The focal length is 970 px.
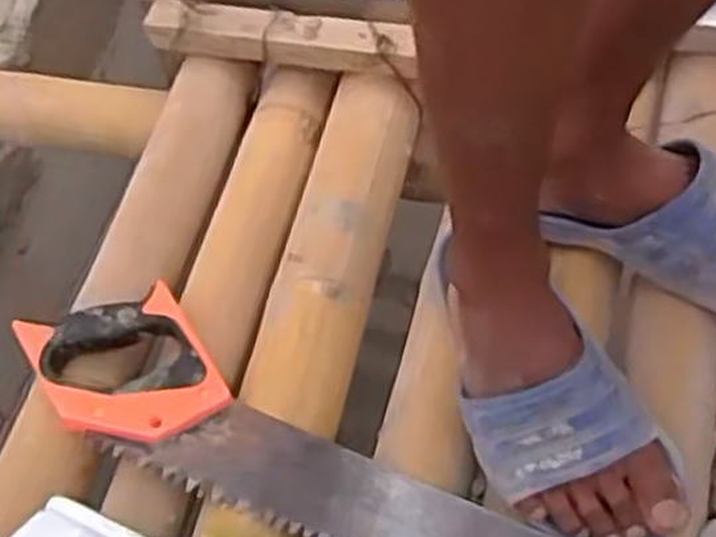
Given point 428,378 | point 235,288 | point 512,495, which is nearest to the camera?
point 512,495

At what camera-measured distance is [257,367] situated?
716 millimetres

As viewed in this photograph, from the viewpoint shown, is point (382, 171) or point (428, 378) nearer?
point (428, 378)

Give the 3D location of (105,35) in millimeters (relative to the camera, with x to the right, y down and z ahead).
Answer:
(-336, -307, 1364)

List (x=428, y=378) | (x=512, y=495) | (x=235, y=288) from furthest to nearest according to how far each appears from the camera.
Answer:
(x=235, y=288) → (x=428, y=378) → (x=512, y=495)

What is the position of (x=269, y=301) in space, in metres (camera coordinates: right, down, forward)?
(-0.068, 0.027, 0.758)

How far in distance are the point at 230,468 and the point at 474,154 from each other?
0.947ft

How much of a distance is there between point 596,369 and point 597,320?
120 millimetres

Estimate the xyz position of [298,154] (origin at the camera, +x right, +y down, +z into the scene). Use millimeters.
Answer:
(-50, -95, 848)

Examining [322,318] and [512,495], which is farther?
[322,318]

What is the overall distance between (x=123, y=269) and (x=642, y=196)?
1.333 feet

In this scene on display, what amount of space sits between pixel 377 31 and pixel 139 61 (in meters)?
0.659

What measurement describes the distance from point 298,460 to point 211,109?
1.163ft

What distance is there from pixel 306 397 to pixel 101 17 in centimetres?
84.4

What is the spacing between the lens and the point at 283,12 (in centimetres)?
86.4

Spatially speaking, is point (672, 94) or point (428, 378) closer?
point (428, 378)

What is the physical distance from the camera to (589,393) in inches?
23.62

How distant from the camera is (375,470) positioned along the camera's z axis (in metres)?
0.654

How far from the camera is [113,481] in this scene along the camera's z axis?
69.5 cm

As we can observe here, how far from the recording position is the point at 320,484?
2.131ft

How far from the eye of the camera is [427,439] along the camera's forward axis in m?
0.675

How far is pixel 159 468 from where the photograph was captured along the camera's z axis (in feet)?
2.172

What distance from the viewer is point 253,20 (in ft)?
2.816
